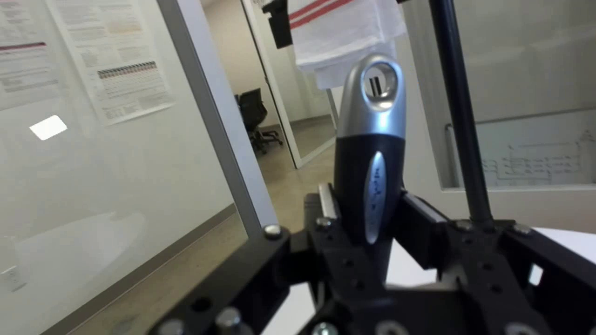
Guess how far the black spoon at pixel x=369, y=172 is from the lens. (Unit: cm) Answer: 13.8
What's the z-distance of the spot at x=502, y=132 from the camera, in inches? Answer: 60.6
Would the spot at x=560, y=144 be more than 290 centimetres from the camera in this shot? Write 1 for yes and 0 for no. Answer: 0
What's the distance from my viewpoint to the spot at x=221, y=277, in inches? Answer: 3.8
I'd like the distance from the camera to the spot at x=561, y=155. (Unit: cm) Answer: 141.1
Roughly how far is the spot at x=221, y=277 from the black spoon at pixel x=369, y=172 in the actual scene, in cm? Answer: 7.1
